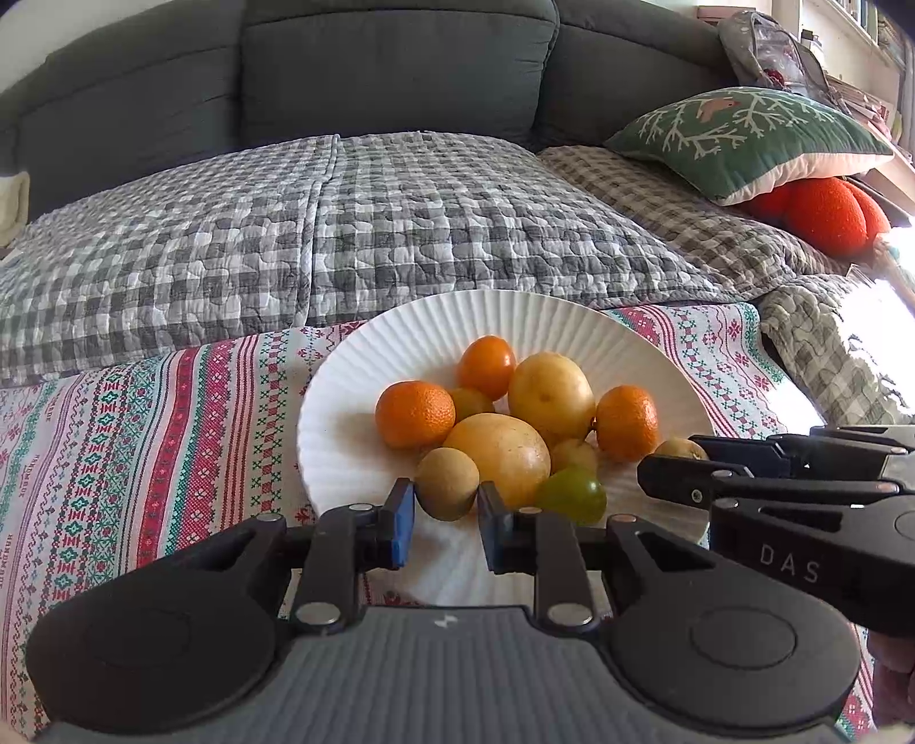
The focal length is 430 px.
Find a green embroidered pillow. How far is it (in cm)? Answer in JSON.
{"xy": [744, 138], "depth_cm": 34.7}
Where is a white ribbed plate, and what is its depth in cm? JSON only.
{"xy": [366, 367], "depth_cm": 23.1}
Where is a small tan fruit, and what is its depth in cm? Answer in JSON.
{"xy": [448, 484], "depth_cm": 14.8}
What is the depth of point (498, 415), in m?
0.19
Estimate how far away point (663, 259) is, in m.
0.33
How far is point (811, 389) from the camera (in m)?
0.27
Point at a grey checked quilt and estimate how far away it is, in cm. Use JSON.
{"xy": [286, 241], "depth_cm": 30.0}
